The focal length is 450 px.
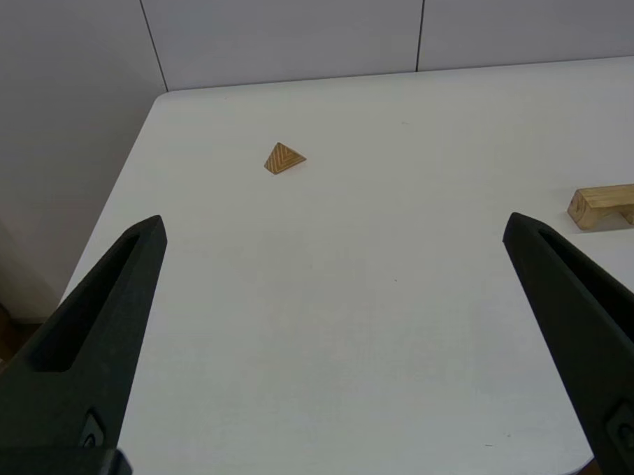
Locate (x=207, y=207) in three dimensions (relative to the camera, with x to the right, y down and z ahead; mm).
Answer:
(-122, -33, 502)

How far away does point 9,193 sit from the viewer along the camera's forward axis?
0.875 meters

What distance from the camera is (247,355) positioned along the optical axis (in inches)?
14.31

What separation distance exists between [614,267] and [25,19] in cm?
80.8

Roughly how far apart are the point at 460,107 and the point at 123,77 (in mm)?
516

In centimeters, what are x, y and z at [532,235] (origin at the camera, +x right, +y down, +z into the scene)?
(5.2, -0.1, 11.0)

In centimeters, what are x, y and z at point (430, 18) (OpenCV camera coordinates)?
(16.6, -32.1, 66.8)

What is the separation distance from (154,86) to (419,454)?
2.161ft

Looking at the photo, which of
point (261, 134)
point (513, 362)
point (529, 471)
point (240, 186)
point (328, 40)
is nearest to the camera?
point (529, 471)

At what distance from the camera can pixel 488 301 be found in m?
0.393

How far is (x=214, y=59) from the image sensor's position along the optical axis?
0.693m

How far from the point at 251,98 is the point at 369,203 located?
0.992ft

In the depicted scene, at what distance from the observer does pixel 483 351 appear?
357 millimetres

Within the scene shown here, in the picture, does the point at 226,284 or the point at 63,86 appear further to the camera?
the point at 63,86

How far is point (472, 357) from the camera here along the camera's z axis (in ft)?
1.161

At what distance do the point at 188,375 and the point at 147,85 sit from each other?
0.534m

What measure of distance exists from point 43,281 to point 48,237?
17.2 cm

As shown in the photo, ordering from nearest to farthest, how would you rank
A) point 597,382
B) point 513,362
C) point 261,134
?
1. point 597,382
2. point 513,362
3. point 261,134

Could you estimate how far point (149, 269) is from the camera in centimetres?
10.9

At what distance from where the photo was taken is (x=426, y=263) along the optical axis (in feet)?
1.403

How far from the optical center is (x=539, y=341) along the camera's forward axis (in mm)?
361

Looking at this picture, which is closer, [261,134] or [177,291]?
[177,291]

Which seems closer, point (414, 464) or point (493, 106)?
point (414, 464)
